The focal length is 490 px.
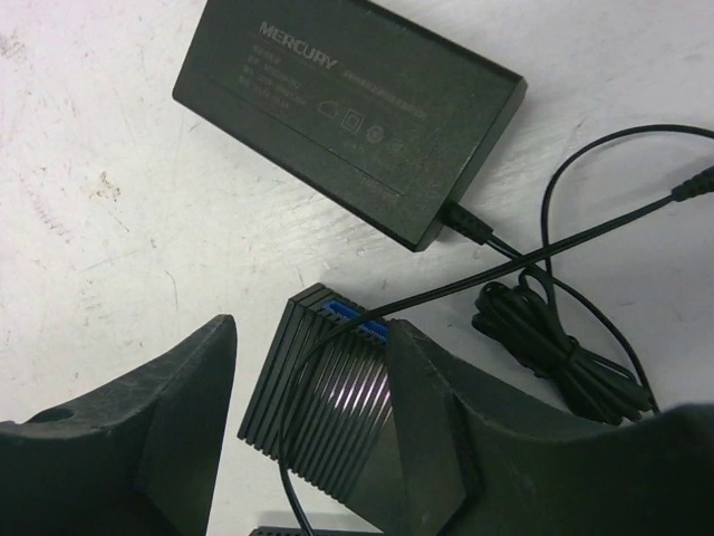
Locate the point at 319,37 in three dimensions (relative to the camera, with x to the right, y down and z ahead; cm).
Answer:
(-1.2, -7.1, 14.8)

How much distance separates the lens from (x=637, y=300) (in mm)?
164

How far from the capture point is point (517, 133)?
0.168m

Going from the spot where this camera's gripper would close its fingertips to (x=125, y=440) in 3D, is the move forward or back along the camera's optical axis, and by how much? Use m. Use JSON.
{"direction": "back", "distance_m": 0.088}

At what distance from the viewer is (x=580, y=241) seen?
165 millimetres

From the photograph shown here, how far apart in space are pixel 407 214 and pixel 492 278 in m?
0.047

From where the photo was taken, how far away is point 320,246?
0.198m

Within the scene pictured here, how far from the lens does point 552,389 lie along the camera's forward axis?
17.5 centimetres

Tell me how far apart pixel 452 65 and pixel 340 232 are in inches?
3.08

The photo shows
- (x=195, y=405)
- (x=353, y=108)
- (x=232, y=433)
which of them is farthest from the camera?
(x=232, y=433)

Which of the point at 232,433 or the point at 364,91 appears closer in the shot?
the point at 364,91

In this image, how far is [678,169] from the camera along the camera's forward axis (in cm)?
15.5

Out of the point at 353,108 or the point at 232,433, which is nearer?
the point at 353,108

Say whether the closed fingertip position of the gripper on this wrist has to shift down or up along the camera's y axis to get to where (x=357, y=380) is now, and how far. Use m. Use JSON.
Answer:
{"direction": "down", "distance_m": 0.021}

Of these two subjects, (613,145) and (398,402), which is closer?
(398,402)

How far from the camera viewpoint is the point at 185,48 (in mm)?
205

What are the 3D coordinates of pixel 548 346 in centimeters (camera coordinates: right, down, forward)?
(6.0, 2.5, 15.6)

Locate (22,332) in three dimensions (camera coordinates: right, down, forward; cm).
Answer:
(-19.6, 3.8, 26.8)

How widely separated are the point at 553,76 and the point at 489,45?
0.024 metres

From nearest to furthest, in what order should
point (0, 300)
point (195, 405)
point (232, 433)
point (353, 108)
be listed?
point (195, 405) → point (353, 108) → point (232, 433) → point (0, 300)

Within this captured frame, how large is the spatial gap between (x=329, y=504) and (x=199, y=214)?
14.2cm

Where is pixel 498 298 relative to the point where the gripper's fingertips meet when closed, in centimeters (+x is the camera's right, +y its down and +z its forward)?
(5.9, -0.8, 0.9)

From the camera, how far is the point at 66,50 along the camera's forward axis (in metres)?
0.227

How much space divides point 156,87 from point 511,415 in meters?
0.207

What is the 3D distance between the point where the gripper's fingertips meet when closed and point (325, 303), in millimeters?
35

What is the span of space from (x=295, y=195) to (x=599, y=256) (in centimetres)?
11.3

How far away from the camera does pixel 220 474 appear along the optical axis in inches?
9.16
